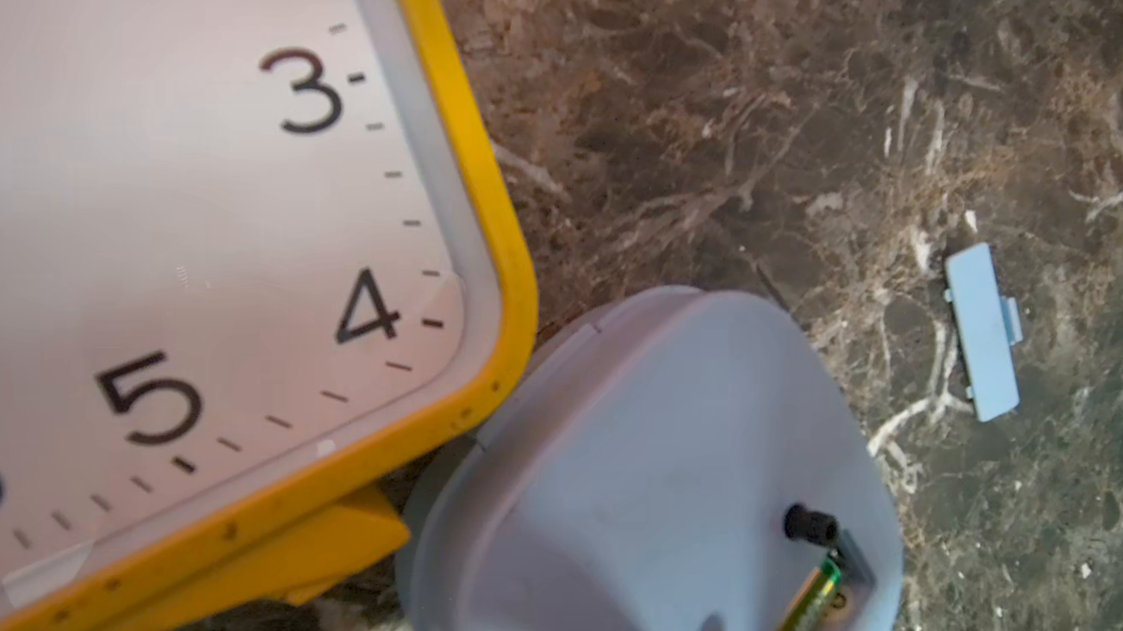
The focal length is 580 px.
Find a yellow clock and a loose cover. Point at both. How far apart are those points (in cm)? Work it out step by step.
Yellow clock: at (95, 201), depth ≈ 7.1 cm
Loose cover: at (981, 343), depth ≈ 20.1 cm
Offset across the image ≈ 20.6 cm
Depth offset = 20.1 − 7.1 = 13.0 cm
Straight-line distance = √(offset across the image² + depth offset²) = √(20.6² + 13.0²) = 24.4 cm
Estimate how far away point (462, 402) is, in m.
0.08
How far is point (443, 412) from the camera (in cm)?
7.7
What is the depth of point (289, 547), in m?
0.07
